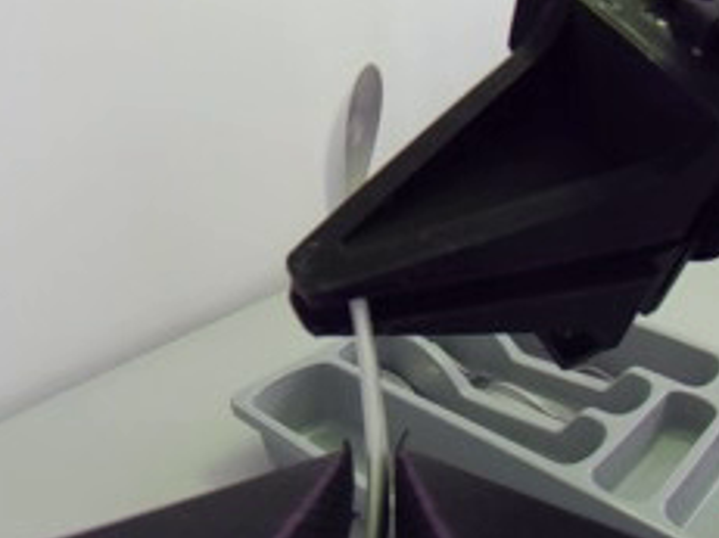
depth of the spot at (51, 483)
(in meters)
The depth is 0.516 meters.
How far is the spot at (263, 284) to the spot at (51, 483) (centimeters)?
The distance is about 37.4 centimeters.
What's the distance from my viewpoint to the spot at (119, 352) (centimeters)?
70.9 centimeters.
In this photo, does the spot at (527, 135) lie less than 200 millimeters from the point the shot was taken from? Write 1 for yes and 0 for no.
1
